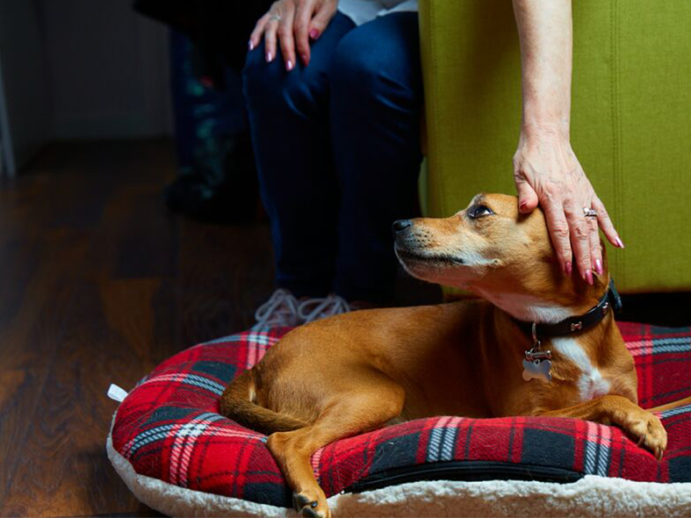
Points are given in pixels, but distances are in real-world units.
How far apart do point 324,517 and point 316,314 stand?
32.0 inches

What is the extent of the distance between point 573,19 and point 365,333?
0.67m

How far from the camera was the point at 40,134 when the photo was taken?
475 cm

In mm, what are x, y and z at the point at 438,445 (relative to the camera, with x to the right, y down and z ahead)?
(126, 253, 1277)

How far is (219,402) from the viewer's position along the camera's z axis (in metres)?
1.57

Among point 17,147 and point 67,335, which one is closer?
point 67,335

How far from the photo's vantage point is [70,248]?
3.05 meters

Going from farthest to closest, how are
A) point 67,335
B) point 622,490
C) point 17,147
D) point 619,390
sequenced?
point 17,147
point 67,335
point 619,390
point 622,490

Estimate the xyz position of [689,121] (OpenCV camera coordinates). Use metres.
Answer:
(0.64, -0.25, 1.74)

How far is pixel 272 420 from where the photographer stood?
1427mm

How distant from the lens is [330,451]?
4.33ft

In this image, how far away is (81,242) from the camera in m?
3.12

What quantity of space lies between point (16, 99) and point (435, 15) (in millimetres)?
3075

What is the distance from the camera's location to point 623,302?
91.0 inches

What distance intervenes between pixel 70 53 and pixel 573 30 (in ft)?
12.2

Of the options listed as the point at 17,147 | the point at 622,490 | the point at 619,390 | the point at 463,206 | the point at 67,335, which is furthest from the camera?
the point at 17,147

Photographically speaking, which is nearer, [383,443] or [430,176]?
[383,443]

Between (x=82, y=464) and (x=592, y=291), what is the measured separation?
2.95ft

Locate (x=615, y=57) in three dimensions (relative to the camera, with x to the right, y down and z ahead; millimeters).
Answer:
(490, -365, 1709)

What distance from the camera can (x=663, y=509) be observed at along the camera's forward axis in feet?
4.07

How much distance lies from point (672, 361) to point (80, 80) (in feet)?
13.0

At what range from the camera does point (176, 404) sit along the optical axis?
1.53 m

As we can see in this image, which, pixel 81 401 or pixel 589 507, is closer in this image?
pixel 589 507
